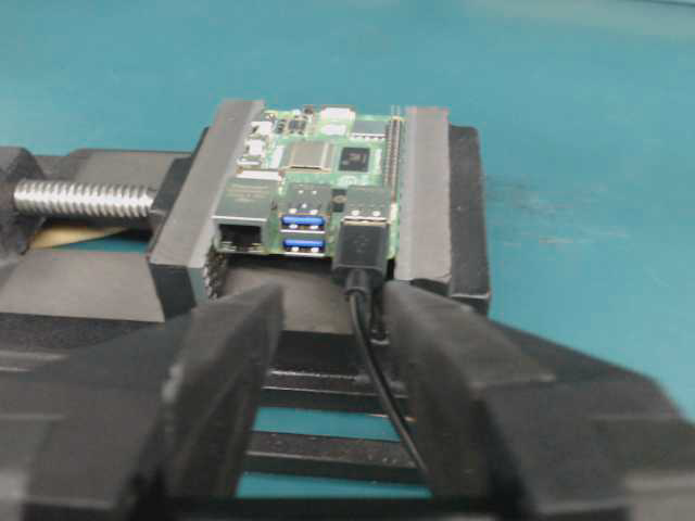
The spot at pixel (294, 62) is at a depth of 17.4 inches.
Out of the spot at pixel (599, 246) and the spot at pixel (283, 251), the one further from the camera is the spot at pixel (599, 246).
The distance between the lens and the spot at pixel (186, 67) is 17.4 inches.
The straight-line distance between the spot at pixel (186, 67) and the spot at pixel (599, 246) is 10.9 inches.
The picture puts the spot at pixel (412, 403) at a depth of 5.3 inches.
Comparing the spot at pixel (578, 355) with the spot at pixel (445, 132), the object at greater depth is the spot at pixel (445, 132).
